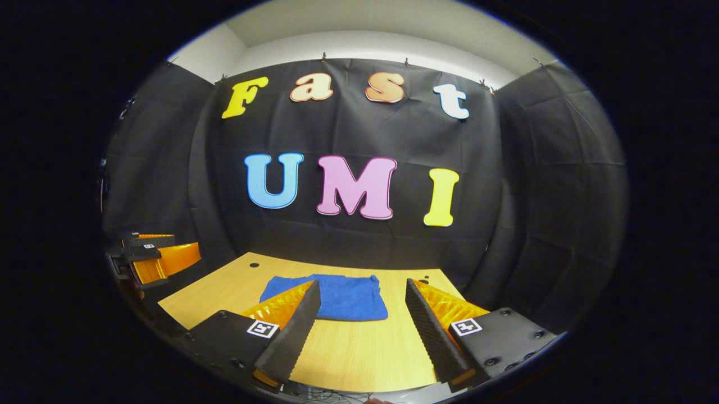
Q: Looking at this photo, what's the depth of the garment at column 342, row 303? No need to be exact.
A: Approximately 34 cm.
Q: Looking at this photo, what's the depth of pixel column 477, row 278? No need to be exact.
A: Approximately 53 cm.
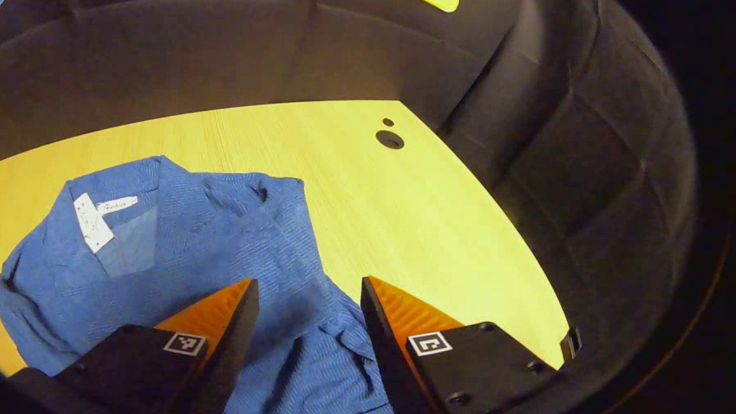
Q: Looking at this photo, what's the depth of pixel column 316, row 51? No need to be exact.
A: Approximately 33 cm.
Q: Looking at this photo, what's the depth of the blue ribbed-knit garment at column 194, row 252? No need to be exact.
A: Approximately 20 cm.
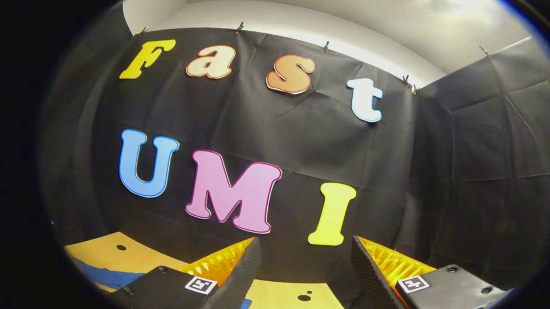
Q: Looking at this photo, what's the depth of pixel column 212, row 85? No need to be exact.
A: Approximately 77 cm.
Q: Looking at this photo, what's the depth of pixel column 214, row 268? No need to be exact.
A: Approximately 9 cm.
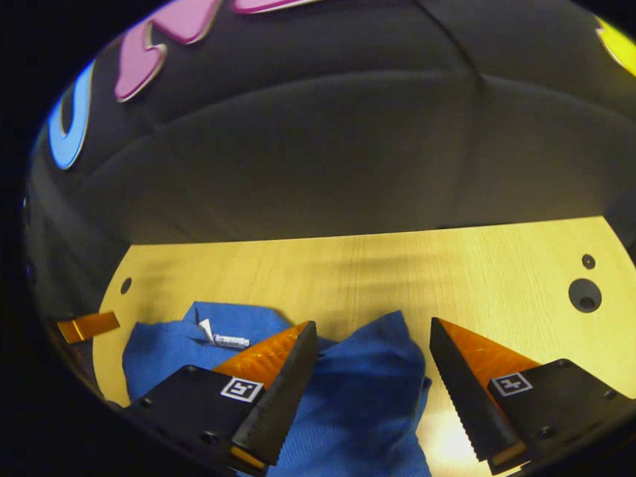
Q: Looking at this photo, what's the depth of pixel column 186, row 179? No need to be exact.
A: Approximately 28 cm.
Q: Looking at this photo, what's the depth of the label at column 225, row 339? No need to be exact.
A: Approximately 26 cm.
